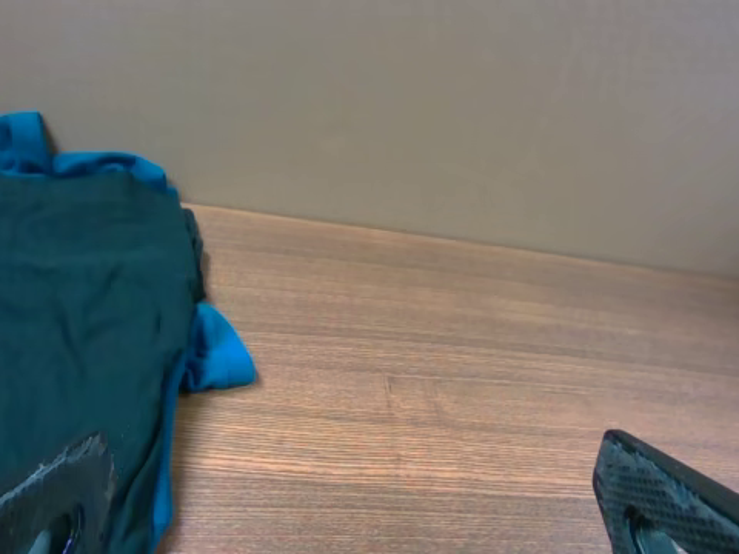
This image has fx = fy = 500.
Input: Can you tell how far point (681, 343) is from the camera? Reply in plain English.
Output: From the lens, point (681, 343) is about 52.6 centimetres away.
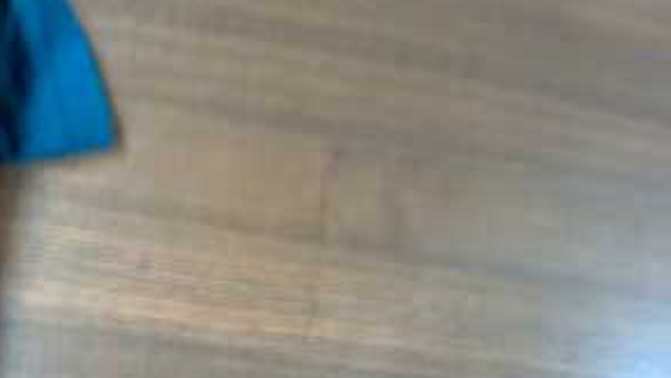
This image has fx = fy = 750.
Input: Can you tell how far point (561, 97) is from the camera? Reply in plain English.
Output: From the lens, point (561, 97) is about 41.0 centimetres away.
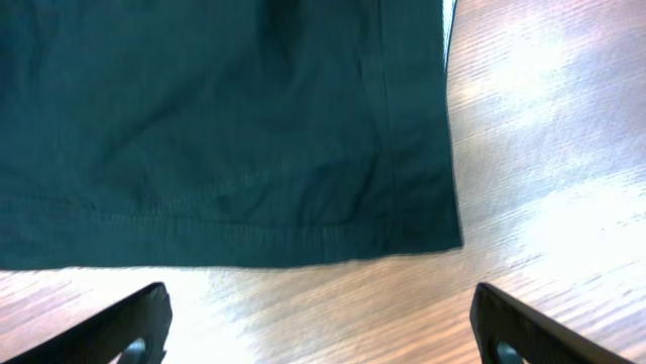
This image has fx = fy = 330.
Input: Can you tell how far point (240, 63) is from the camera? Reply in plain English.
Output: From the lens, point (240, 63) is about 21.1 centimetres away.
